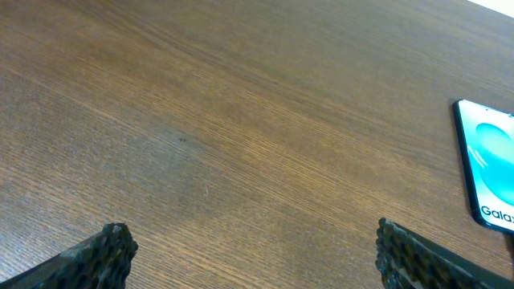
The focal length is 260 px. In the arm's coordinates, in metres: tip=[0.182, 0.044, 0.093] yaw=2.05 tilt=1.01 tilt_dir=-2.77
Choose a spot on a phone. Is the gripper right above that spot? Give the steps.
Phone: at (484, 124)
Where the gripper would land: (230, 268)
Offset right in the image ≈ 0.278 m
Offset up in the image ≈ 0.155 m
Image right, in the arm's axes = (cos(yaw), sin(yaw)) = (cos(2.05), sin(2.05)) = (-0.461, 0.887)
Image up, in the arm's axes = (-sin(yaw), cos(yaw)) = (-0.887, -0.461)
Move = offset right × image right + offset up × image up = 0.278 × (-0.461, 0.887) + 0.155 × (-0.887, -0.461) = (-0.266, 0.175) m
Target = tip + move = (0.182, 0.044) + (-0.266, 0.175) = (-0.084, 0.219) m
Length of the move = √((-0.266)² + 0.175²) = 0.318 m
Lined up (within 0.02 m)? 0.318 ≥ 0.02, so no
